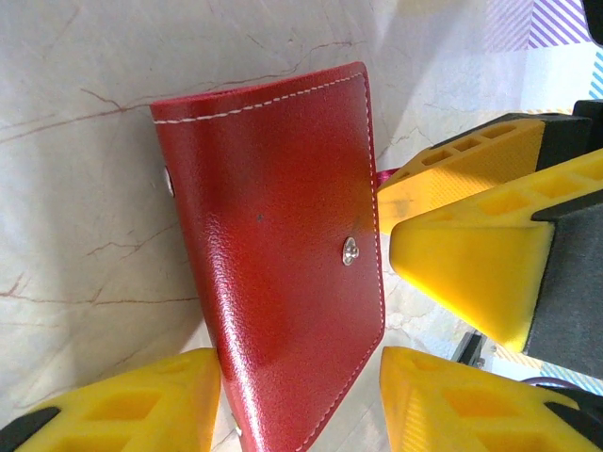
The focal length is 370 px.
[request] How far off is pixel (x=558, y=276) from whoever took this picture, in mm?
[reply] ~81 mm
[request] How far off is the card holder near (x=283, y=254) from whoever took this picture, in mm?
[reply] ~91 mm
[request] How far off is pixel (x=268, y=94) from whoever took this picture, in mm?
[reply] ~80 mm
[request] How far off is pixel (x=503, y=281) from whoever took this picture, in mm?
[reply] ~86 mm
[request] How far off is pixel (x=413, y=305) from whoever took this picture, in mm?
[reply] ~249 mm
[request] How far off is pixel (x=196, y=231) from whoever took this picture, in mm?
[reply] ~75 mm
